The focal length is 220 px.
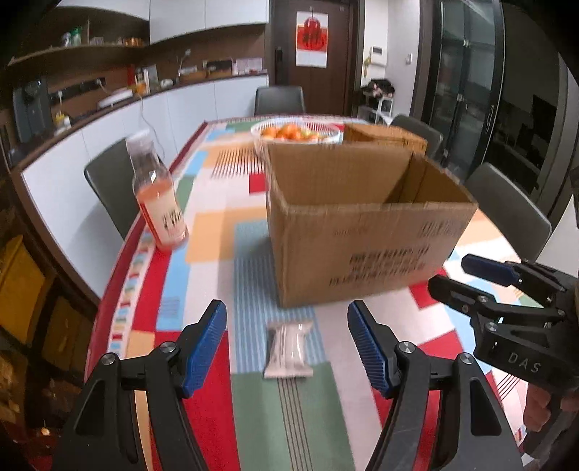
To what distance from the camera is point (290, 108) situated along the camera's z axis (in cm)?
146.0

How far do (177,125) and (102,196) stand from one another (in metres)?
1.494

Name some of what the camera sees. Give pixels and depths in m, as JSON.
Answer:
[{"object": "white snack packet", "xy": [288, 349], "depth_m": 0.209}, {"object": "open cardboard box", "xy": [366, 232], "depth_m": 0.185}]

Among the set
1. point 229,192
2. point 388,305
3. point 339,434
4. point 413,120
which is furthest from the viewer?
point 413,120

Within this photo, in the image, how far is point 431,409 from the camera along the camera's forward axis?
0.528 feet

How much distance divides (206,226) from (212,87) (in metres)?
1.753

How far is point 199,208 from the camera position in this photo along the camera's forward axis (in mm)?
419

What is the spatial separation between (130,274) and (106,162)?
548mm

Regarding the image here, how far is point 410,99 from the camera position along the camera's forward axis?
4.796ft

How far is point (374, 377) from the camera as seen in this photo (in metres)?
0.074

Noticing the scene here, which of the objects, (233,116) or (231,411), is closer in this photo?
(231,411)

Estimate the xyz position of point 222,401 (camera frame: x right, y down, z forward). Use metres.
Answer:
(-0.067, 0.161, 0.185)

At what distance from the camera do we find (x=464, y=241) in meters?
0.360

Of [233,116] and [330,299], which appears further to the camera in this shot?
[233,116]

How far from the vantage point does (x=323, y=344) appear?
0.773 feet

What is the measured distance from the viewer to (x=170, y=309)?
0.854 feet

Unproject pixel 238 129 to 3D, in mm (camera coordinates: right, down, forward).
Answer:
(-205, -495, 838)

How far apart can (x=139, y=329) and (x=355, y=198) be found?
0.369 meters
